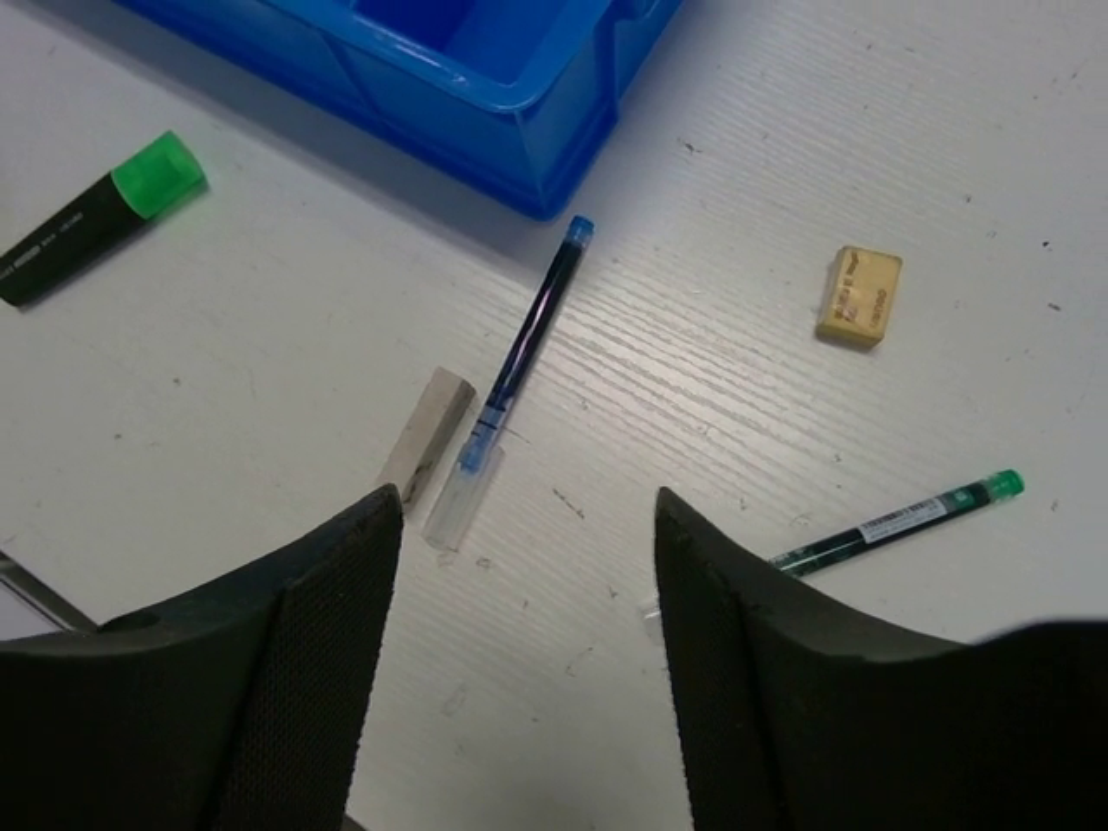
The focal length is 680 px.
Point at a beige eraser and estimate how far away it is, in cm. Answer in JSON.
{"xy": [861, 295], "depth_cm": 24.8}
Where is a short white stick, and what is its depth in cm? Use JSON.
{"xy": [428, 435], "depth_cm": 25.3}
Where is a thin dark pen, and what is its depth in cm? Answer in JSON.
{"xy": [528, 355], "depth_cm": 26.9}
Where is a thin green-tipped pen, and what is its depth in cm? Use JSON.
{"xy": [901, 513], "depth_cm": 24.0}
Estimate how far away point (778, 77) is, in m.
0.28
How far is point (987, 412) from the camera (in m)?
0.25
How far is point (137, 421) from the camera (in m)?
0.29
